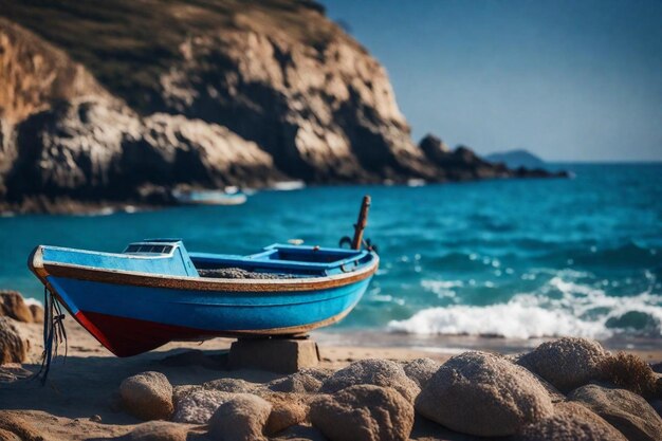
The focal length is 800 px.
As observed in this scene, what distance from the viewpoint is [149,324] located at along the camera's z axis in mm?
9242

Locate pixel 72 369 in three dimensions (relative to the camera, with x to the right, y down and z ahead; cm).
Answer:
(-319, 184, 980)

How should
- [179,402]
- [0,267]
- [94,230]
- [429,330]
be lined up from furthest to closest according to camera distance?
[94,230] > [0,267] > [429,330] > [179,402]

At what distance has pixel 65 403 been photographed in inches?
323

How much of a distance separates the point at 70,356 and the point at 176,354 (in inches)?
61.7

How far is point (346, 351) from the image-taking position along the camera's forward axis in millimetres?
13328

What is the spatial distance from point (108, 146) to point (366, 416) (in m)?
59.2

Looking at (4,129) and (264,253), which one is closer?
(264,253)

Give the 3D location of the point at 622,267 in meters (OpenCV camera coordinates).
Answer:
(9.00, 1.44, 24.58)

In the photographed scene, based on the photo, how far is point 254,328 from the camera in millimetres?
10094

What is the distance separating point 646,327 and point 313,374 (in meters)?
10.4

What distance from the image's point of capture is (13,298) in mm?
13703

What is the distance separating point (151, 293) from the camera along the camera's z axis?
29.6ft

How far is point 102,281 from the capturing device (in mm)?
8648

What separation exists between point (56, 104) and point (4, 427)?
224ft

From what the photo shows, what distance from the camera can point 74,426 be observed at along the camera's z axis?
288 inches

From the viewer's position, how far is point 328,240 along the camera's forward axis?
34.6 metres

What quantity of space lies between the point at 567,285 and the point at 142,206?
41344mm

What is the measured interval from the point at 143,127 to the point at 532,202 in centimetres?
3238

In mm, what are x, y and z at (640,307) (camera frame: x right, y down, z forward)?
(6915, 1939, 17781)

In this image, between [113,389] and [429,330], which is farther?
[429,330]

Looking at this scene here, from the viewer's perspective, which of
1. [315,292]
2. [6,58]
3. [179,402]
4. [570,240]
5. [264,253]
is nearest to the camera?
[179,402]

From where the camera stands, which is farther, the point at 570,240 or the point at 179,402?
the point at 570,240
